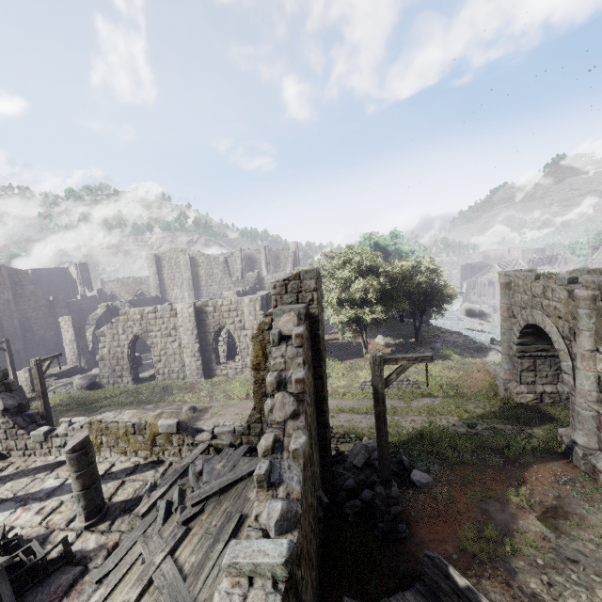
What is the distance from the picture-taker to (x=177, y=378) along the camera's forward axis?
22906mm

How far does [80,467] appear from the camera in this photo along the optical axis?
23.8ft

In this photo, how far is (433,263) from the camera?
92.4 feet

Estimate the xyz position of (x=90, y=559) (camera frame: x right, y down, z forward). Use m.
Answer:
(-4.57, 5.62, 6.55)

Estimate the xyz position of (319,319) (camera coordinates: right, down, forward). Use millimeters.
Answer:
(516, 516, 8461)

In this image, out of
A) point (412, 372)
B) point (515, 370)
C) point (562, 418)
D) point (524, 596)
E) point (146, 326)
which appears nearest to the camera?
point (524, 596)

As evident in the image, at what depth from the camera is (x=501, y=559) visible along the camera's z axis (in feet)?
22.3

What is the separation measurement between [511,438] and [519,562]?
18.3ft

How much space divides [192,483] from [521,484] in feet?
31.1

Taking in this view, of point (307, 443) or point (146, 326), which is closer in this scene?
point (307, 443)

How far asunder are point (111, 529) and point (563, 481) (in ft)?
41.2

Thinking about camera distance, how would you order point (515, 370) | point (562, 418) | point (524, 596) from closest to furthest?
point (524, 596) < point (562, 418) < point (515, 370)

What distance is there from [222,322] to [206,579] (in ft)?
57.7

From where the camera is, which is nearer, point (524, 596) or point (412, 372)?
point (524, 596)

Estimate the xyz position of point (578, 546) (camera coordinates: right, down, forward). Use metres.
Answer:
(6.40, 5.64, 6.93)

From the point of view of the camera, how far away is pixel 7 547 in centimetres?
700

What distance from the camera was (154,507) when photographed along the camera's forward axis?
7379mm

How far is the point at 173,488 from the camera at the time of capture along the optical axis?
7.81 m

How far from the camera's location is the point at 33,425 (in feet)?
36.0

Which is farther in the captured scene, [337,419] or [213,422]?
[213,422]

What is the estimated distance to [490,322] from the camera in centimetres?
4416

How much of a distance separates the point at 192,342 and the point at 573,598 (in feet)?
69.2

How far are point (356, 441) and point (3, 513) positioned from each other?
35.8ft
